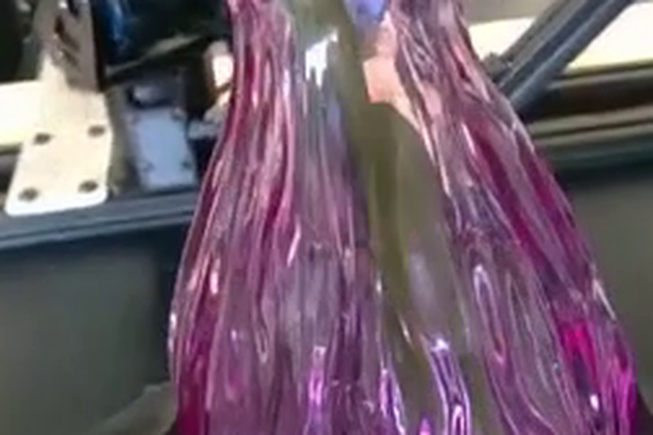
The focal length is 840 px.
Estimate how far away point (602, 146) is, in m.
0.434
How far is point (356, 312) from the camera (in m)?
0.094
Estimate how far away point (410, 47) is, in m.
0.091
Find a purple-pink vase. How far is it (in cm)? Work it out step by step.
Pixel: (405, 366)
Opposite edges: (187, 249), (571, 213)
Apparent size = √((571 − 187)² + (249 − 213)²) = 386 px
Physical size ≈ 4.7 cm
Distance from the camera = focal length × physical size ÷ apparent size = 840 × 4.7 ÷ 386 = 10.2 cm
